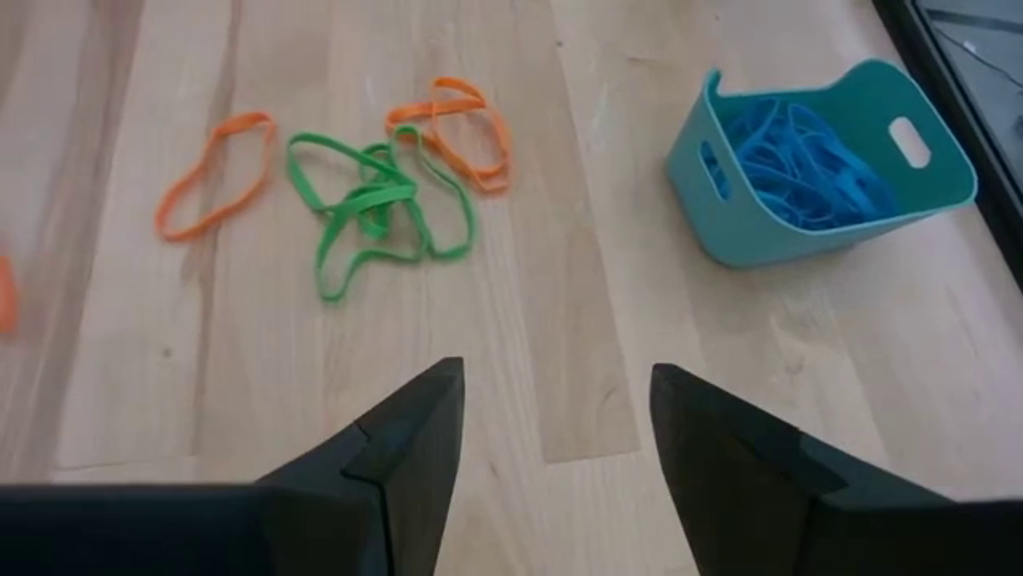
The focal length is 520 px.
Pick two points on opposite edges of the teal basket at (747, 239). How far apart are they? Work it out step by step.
Actual size ≈ 16.0 cm
Opposite edges: (673, 184), (941, 120)
Size in the image = sqrt((941 - 673)^2 + (184 - 120)^2) = 276 px
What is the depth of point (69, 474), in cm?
18.8
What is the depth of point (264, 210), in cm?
24.4
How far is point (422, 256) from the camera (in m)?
0.254
